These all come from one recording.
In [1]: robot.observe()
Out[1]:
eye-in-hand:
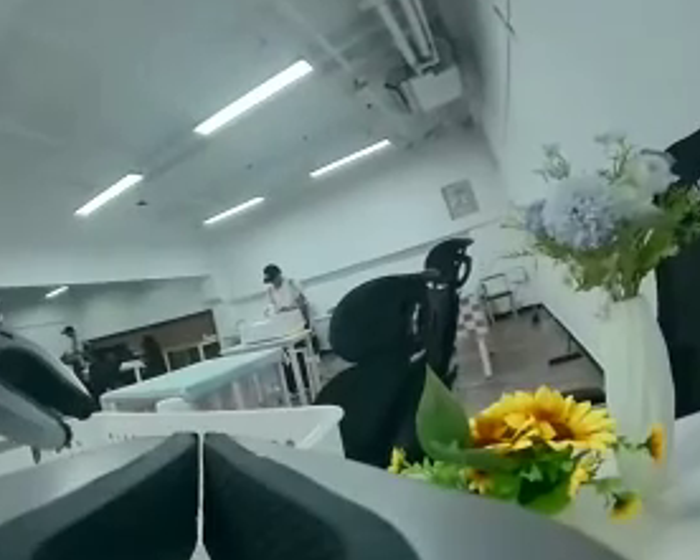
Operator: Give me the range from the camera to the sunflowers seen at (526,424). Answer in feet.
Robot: 1.1 ft
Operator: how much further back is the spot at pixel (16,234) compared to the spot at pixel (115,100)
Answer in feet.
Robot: 1.7 ft
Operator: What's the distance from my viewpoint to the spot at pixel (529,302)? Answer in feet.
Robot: 19.6 ft
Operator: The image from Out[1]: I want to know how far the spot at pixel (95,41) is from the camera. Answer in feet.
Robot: 7.9 ft
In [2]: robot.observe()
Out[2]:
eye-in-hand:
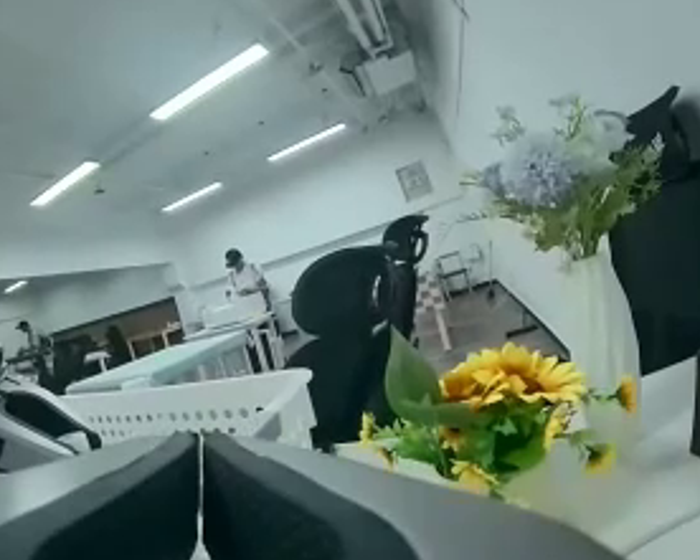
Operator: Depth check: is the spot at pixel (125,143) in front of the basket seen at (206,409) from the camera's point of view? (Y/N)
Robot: N
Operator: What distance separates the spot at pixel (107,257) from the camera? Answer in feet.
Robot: 16.3 ft
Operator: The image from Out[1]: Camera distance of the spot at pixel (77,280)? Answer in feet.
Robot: 14.8 ft
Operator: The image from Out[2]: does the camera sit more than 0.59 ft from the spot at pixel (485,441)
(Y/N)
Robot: Y
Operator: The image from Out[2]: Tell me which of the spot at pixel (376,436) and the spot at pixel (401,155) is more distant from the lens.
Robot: the spot at pixel (401,155)
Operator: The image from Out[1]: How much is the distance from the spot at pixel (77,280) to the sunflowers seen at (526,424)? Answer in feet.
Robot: 18.9 ft
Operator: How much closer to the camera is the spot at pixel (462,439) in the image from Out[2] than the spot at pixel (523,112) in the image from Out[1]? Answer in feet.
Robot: 8.1 ft
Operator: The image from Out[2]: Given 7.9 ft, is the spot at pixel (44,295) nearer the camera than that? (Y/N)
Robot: N
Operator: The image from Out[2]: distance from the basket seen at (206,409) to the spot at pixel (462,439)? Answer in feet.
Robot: 0.7 ft
